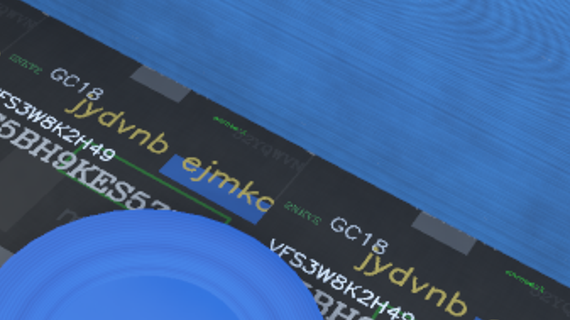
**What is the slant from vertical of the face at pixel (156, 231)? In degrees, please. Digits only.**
78

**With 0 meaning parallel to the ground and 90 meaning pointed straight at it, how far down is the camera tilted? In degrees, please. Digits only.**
46

